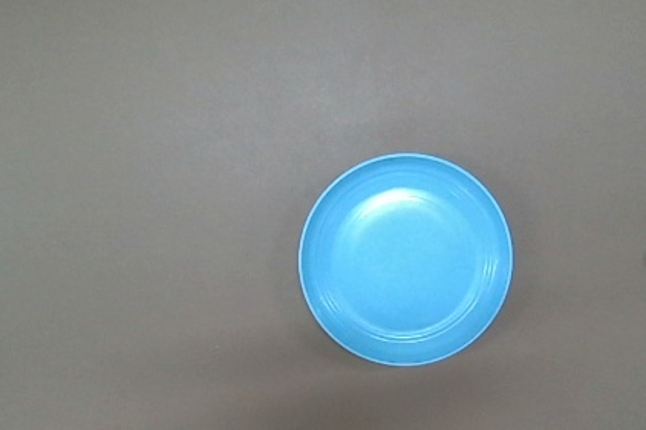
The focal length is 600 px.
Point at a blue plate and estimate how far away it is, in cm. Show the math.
Position in the image: (404, 256)
Opposite edges: (330, 334), (480, 184)
Apparent size = sqrt((480 - 330)^2 + (334 - 184)^2) = 212 px
Real size ≈ 19.7 cm
Distance = focal length * real size / apparent size = 600 * 19.7 / 212 = 55.8 cm
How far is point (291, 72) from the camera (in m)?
0.545
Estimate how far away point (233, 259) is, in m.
0.569
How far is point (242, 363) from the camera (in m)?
0.583
